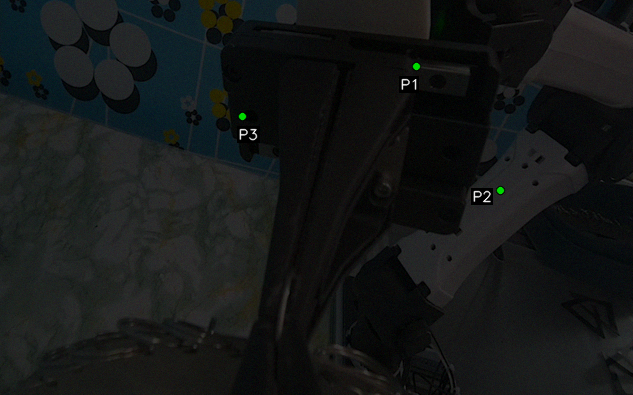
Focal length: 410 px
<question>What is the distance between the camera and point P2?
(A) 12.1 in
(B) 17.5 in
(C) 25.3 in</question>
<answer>B</answer>
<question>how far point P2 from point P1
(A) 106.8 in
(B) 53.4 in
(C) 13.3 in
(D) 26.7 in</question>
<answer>C</answer>
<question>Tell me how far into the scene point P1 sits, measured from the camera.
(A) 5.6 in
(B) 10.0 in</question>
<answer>A</answer>
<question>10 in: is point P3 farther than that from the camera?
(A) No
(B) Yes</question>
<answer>A</answer>
